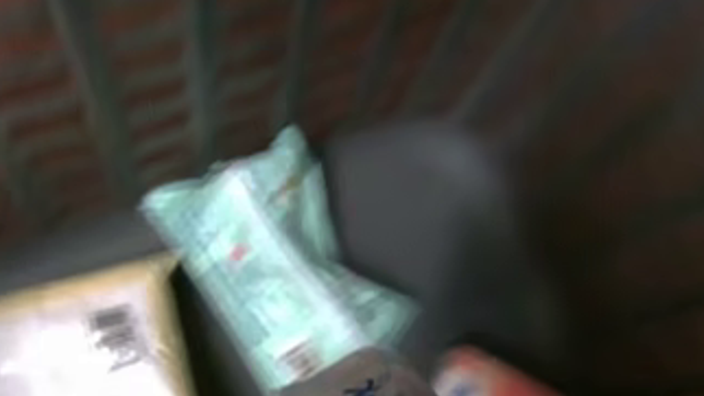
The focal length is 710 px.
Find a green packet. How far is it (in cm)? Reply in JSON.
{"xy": [241, 219], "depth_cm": 31.1}
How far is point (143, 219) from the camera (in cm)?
32.6
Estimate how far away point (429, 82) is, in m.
0.323
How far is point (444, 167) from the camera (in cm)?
37.0
